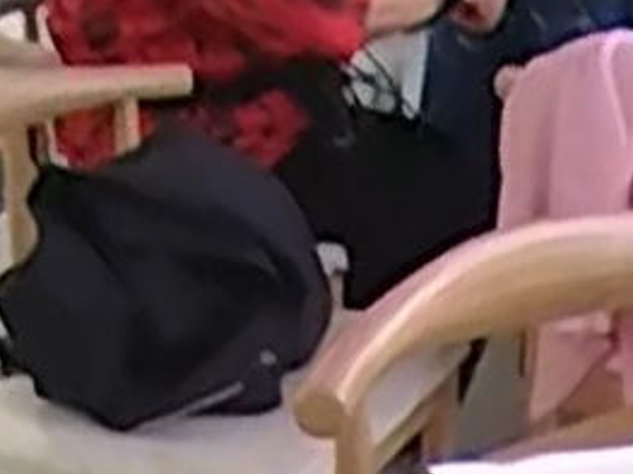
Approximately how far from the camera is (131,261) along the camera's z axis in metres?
1.584

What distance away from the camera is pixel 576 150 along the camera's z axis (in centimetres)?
168.4

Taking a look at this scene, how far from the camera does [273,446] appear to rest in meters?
1.609

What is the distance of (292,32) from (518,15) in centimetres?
34.4

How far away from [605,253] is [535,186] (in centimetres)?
52.8

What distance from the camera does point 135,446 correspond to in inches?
64.00

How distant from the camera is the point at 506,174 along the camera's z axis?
5.647 ft

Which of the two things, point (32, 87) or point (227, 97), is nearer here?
point (32, 87)

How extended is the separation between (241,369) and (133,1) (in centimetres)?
61.4

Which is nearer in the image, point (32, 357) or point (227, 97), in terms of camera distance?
point (32, 357)

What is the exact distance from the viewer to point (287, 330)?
1.637 metres

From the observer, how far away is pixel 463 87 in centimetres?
245.6

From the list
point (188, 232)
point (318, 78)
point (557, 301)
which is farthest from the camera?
point (318, 78)

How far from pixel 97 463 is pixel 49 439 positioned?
4.8cm

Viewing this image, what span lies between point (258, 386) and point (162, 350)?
0.305ft

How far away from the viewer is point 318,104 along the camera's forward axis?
6.930ft

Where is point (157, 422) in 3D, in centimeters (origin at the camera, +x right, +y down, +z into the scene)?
(-14.1, 16.5, 161.8)

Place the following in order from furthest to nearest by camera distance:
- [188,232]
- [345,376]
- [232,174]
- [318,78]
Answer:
1. [318,78]
2. [232,174]
3. [188,232]
4. [345,376]

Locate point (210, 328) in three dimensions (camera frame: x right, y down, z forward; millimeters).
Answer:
(-93, 81, 1614)

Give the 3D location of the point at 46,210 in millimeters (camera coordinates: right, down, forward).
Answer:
(-250, -25, 1687)

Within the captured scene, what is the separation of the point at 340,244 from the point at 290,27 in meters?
0.365

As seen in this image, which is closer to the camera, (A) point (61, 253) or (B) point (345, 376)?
(B) point (345, 376)

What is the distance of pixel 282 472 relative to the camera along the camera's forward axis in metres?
1.590
